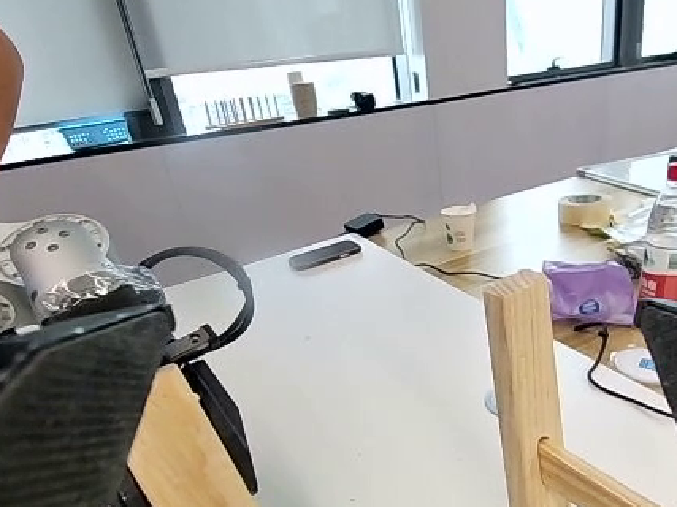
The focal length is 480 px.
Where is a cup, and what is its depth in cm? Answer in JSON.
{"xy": [460, 219], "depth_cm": 104.9}
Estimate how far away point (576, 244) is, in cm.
100.2
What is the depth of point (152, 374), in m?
0.089
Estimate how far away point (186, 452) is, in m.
0.216
